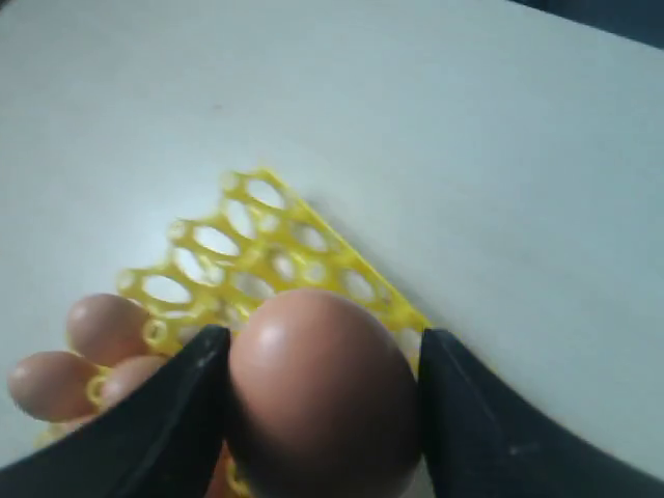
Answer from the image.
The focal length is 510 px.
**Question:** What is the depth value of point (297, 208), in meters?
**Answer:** about 0.365 meters

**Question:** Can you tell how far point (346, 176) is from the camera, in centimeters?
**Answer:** about 37.2 centimeters

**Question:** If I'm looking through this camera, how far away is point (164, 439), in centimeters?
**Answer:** about 7.3 centimeters

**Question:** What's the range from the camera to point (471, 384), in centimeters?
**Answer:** about 9.1 centimeters

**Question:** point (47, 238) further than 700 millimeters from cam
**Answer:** no

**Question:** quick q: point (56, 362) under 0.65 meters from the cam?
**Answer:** yes

